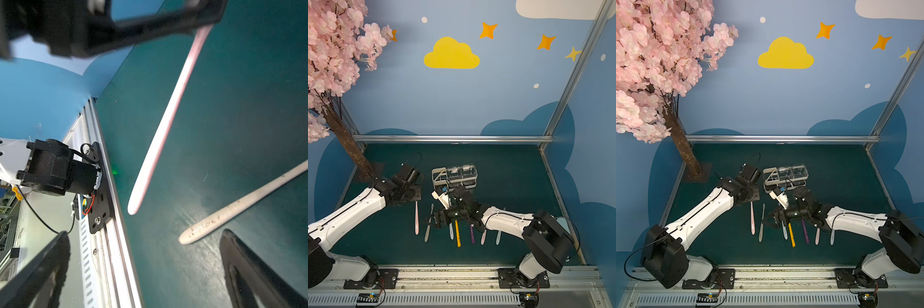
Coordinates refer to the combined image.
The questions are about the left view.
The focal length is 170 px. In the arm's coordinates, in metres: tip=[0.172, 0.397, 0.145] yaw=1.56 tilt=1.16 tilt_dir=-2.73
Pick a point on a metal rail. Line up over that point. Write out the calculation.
Metal rail: at (107, 240)
Where the gripper would land: (229, 248)
Error right in the picture ≈ -0.212 m
Error up in the picture ≈ 0.012 m
Picture right, in the arm's axes = (cos(yaw), sin(yaw)) = (cos(1.56), sin(1.56)) = (0.011, 1.000)
Picture up, in the arm's axes = (-sin(yaw), cos(yaw)) = (-1.000, 0.011)
Move = error right × picture right + error up × picture up = -0.212 × (0.011, 1.000) + 0.012 × (-1.000, 0.011) = (-0.014, -0.212) m
Goal = tip + move = (0.172, 0.397) + (-0.014, -0.212) = (0.158, 0.185) m
Length of the move = √((-0.014)² + (-0.212)²) = 0.212 m
Already lined up (within 0.02 m)? 0.212 ≥ 0.02, so no
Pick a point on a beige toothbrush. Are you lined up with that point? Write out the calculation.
Beige toothbrush: at (267, 192)
Where the gripper would land: (229, 248)
Error right in the picture ≈ 0.050 m
Error up in the picture ≈ 0.045 m
Picture right, in the arm's axes = (cos(yaw), sin(yaw)) = (cos(1.56), sin(1.56)) = (0.011, 1.000)
Picture up, in the arm's axes = (-sin(yaw), cos(yaw)) = (-1.000, 0.011)
Move = error right × picture right + error up × picture up = 0.050 × (0.011, 1.000) + 0.045 × (-1.000, 0.011) = (-0.044, 0.050) m
Goal = tip + move = (0.172, 0.397) + (-0.044, 0.050) = (0.128, 0.447) m
Length of the move = √((-0.044)² + 0.050²) = 0.067 m
Lined up (within 0.02 m)? 0.067 ≥ 0.02, so no
